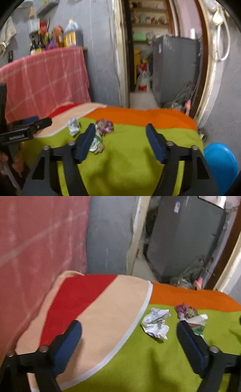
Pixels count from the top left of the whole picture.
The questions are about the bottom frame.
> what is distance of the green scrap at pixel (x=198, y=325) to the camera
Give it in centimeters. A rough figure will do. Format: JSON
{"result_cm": 17}
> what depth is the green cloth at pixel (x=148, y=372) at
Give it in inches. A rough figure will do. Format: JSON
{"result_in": 5}
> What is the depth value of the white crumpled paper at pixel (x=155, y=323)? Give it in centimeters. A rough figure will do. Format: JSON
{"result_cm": 17}
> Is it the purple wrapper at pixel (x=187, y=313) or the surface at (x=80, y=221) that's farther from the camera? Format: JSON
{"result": "surface at (x=80, y=221)"}
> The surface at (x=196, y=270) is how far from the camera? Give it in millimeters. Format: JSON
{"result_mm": 1014}
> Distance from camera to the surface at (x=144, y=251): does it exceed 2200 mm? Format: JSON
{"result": false}
